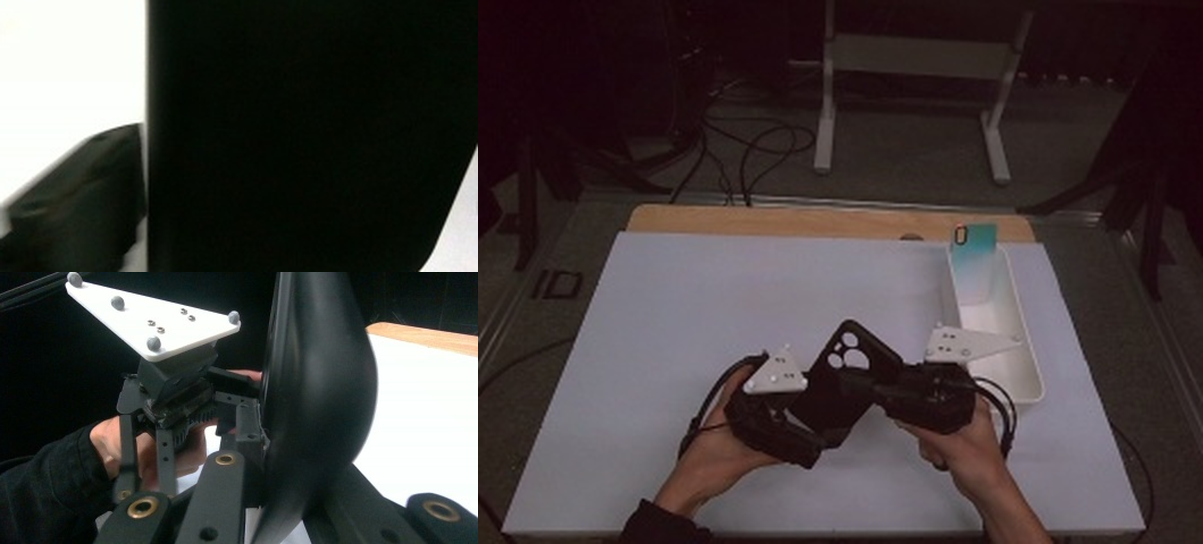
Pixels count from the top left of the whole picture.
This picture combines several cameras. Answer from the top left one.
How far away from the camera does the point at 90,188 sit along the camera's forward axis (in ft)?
0.22

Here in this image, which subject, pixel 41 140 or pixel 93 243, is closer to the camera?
pixel 93 243

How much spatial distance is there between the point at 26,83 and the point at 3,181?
2.73 inches

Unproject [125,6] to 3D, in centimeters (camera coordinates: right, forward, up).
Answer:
(-8.4, 30.9, 9.7)

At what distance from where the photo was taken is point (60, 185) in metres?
0.07

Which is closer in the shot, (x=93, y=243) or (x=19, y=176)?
(x=93, y=243)

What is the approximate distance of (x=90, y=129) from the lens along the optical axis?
243mm

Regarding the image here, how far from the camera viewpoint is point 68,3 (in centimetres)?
30.8

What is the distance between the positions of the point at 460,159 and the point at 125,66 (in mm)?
228

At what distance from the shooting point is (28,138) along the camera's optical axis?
0.24 m

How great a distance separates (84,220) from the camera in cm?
6.5

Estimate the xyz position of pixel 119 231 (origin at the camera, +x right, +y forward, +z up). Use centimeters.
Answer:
(-2.2, 7.8, -1.8)

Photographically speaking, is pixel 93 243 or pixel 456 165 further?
pixel 456 165

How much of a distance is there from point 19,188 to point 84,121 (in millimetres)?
50

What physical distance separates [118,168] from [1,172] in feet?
0.59

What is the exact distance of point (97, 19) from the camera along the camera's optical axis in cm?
29.9

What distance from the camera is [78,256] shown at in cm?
6.4
